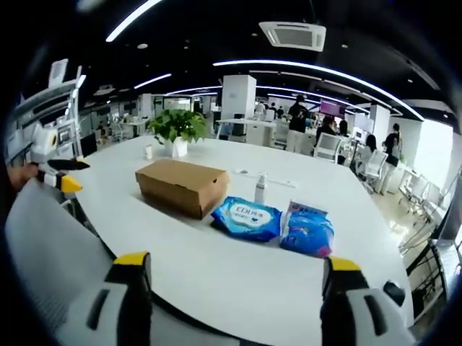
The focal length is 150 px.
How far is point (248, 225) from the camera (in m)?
0.36
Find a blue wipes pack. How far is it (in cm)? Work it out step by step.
Position in the image: (247, 220)
Edge pixels: (214, 210), (280, 230)
Size in pixels = sqrt((280 - 214)^2 + (230 - 210)^2) = 69 px
Physical size ≈ 16.9 cm
Depth = focal length * physical size / size in pixels = 150 * 16.9 / 69 = 36.7 cm
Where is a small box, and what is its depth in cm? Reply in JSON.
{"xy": [191, 187], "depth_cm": 37.7}
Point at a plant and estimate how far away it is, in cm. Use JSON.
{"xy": [175, 122], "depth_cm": 73.7}
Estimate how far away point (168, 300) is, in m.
0.20
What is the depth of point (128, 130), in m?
4.45
